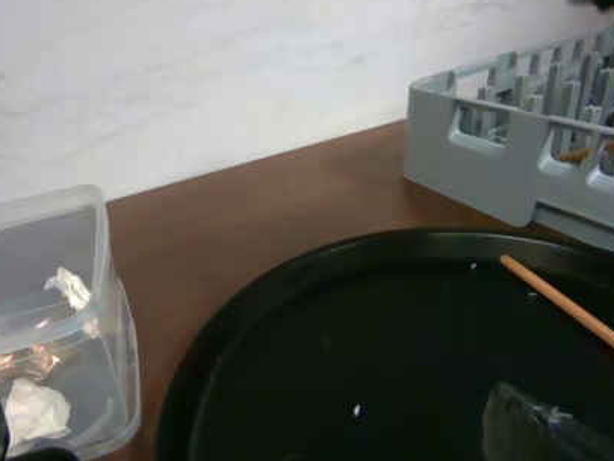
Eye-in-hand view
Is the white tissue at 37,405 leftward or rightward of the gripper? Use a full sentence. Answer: Horizontally, the white tissue at 37,405 is offset from the gripper to the left.
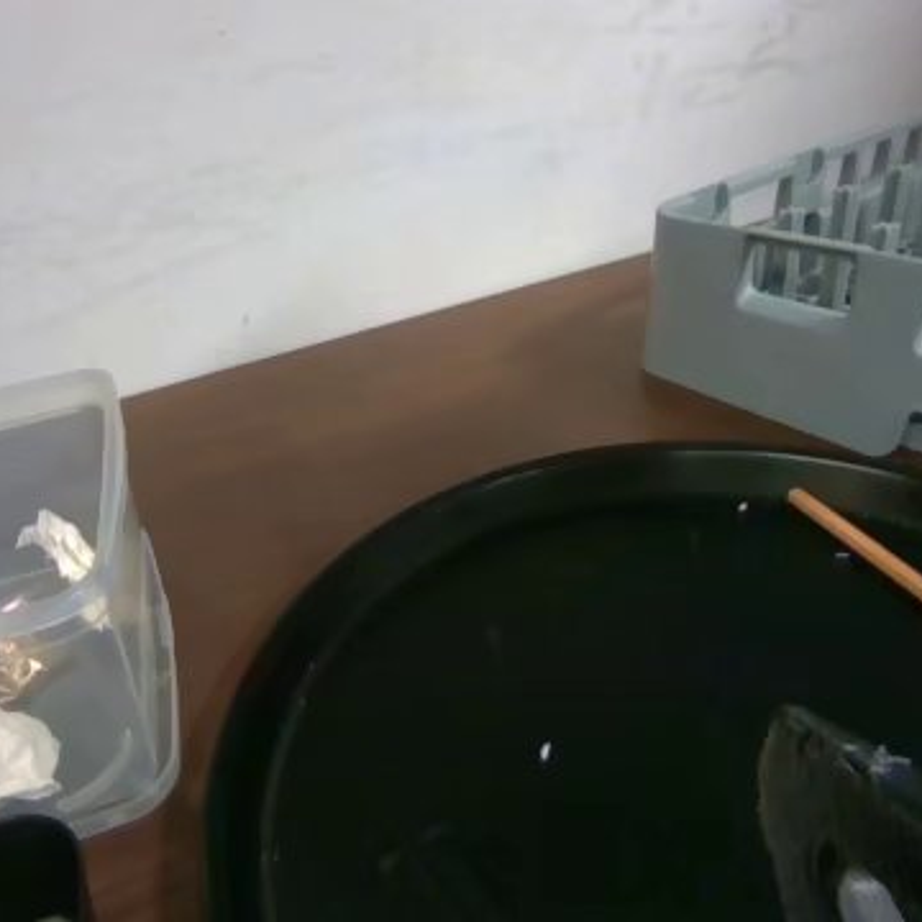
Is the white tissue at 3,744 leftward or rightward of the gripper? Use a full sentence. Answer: Horizontally, the white tissue at 3,744 is offset from the gripper to the left.
